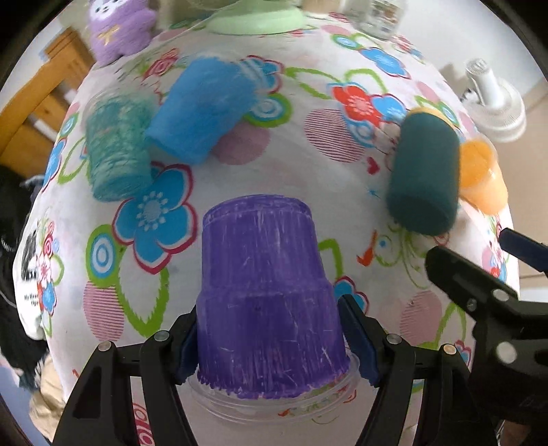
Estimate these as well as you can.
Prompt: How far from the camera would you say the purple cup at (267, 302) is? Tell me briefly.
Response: It's roughly 67 mm from the lens.

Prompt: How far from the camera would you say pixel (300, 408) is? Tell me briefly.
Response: It's roughly 129 mm from the lens.

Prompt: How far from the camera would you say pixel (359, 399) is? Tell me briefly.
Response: It's roughly 137 mm from the lens.

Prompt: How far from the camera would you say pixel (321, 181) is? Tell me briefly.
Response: It's roughly 164 mm from the lens.

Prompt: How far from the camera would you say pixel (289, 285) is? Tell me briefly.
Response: It's roughly 70 mm from the lens.

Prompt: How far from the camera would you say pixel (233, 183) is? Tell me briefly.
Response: It's roughly 160 mm from the lens.

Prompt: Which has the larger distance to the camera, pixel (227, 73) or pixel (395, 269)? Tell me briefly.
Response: Looks like pixel (395, 269).

